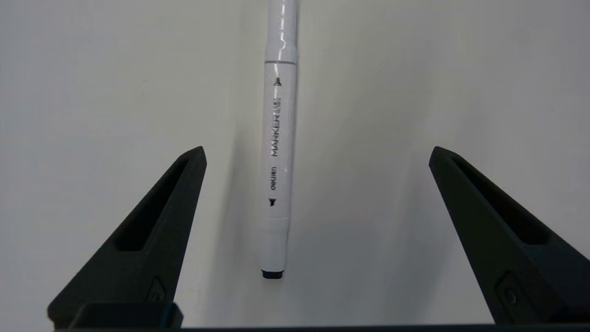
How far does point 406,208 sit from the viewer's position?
170mm

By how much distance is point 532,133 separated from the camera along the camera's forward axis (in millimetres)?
158

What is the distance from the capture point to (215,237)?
0.592 ft

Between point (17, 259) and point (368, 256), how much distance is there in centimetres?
22.3

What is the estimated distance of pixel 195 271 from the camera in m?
0.185

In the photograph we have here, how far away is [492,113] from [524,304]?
0.118 meters

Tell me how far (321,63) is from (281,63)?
2.4 centimetres

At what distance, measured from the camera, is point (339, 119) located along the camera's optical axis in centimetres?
16.4

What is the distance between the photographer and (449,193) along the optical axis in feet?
0.349

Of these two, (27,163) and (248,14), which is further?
(27,163)

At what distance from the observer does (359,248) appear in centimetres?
17.6

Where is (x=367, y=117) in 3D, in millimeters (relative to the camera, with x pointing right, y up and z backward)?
(37, 29, -163)

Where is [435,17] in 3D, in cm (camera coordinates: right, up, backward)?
(7.0, 7.9, -15.2)

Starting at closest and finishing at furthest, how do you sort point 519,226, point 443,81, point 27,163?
point 519,226 → point 443,81 → point 27,163

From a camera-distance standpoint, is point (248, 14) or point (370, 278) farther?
point (370, 278)

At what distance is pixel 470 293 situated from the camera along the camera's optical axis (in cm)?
17.7

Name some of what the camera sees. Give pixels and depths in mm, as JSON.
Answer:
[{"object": "marker", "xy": [277, 152], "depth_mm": 154}]

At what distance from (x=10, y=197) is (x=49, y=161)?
0.036 meters
